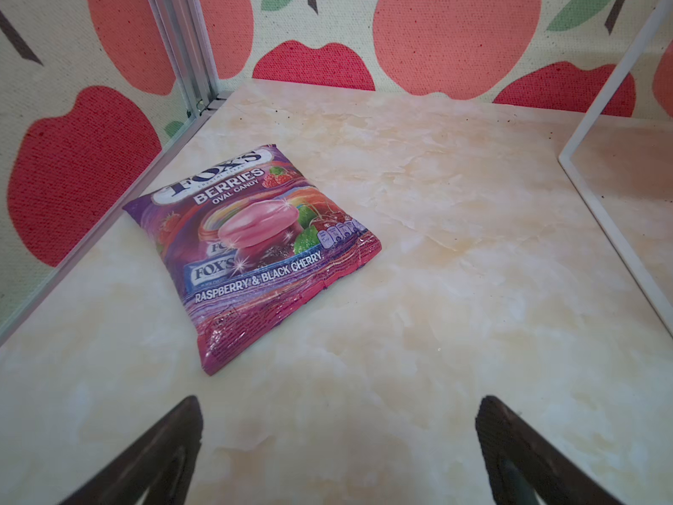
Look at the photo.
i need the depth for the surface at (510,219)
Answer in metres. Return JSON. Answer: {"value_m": 0.241}
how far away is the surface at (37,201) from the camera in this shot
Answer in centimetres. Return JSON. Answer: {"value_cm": 23.8}
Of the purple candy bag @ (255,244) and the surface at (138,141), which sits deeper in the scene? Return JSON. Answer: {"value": "surface at (138,141)"}
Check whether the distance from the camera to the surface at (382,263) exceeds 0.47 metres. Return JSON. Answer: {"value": false}
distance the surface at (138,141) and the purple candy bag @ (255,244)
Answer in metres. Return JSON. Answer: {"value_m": 0.265}
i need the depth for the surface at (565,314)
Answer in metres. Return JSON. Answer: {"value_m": 0.187}
